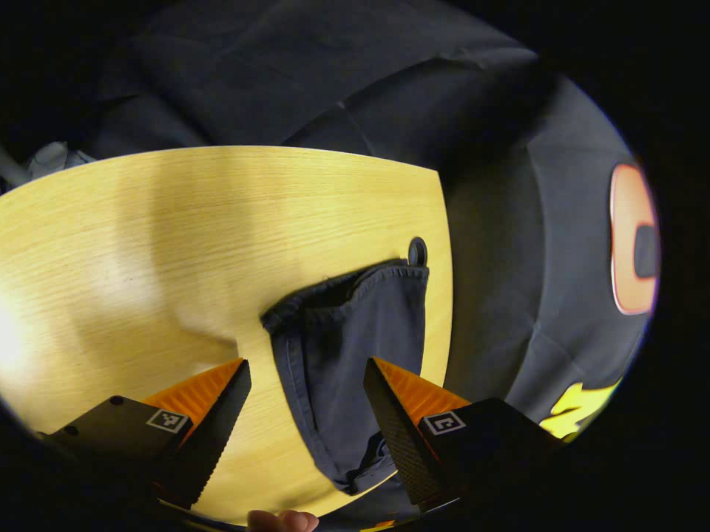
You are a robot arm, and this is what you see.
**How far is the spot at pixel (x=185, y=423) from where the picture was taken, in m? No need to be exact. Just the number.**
0.05

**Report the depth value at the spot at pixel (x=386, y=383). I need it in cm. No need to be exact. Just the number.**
11

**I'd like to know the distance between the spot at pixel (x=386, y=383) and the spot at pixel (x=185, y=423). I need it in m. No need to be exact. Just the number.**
0.10

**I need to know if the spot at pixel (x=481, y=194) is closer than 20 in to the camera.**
Yes.

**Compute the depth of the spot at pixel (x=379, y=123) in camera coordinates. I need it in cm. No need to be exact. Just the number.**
40

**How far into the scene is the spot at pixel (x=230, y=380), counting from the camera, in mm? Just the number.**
101

